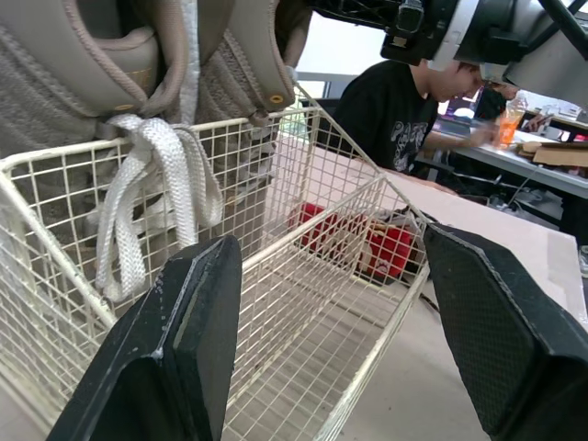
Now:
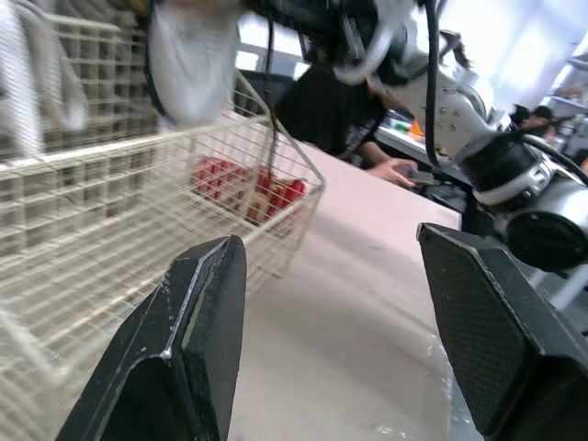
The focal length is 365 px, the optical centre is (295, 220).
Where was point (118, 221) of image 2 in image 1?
hidden
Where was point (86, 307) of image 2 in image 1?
hidden
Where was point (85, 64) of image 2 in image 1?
[217, 158]
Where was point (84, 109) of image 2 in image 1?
[218, 197]
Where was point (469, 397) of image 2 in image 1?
on the gripper
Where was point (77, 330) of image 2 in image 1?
hidden
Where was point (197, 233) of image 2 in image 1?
[306, 286]
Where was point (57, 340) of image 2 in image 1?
hidden
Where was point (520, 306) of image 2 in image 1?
on the gripper
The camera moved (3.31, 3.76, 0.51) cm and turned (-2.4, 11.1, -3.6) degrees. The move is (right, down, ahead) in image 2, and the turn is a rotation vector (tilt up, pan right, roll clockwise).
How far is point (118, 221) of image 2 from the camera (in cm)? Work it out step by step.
In image 1: hidden, so can't triangulate
Depth by eye ≈ 33.2 cm
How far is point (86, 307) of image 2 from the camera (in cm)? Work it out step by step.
In image 1: hidden, so can't triangulate
Depth by eye ≈ 24.7 cm
